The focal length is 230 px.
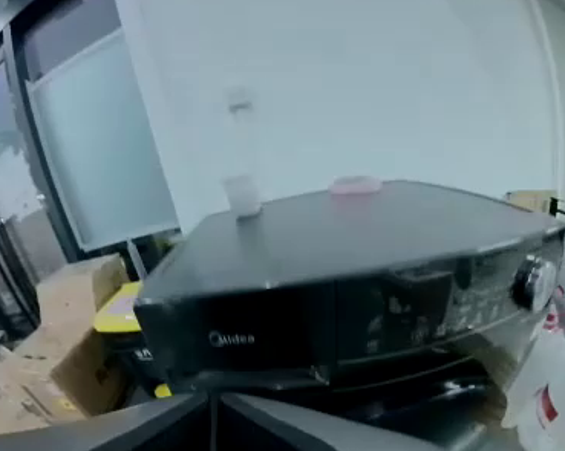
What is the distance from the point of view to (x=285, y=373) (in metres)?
0.20

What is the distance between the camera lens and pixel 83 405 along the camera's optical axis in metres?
0.51

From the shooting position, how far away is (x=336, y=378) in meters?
0.20

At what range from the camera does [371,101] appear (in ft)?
3.02

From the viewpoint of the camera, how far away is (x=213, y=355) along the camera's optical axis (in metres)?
0.20

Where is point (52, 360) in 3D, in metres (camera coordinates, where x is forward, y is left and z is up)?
(0.497, 0.864, -0.487)

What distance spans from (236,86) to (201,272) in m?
0.84

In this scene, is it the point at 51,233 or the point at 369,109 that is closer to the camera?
the point at 369,109

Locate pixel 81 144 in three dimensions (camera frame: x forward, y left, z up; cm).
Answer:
(104.5, 112.4, 55.7)

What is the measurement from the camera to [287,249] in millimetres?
266

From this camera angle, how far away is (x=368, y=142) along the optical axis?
0.96m

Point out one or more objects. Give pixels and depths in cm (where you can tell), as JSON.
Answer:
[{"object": "white plastic bag", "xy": [553, 378]}, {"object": "knob", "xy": [527, 283]}, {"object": "washing machine", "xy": [346, 286], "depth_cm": 18.7}]

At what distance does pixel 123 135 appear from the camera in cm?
108.6

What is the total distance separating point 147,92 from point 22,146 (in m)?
1.13

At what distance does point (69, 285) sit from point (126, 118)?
37.49 inches

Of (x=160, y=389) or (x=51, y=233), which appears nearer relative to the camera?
(x=160, y=389)

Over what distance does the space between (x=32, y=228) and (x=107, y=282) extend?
97.2 cm

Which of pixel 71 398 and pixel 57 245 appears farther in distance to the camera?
pixel 57 245
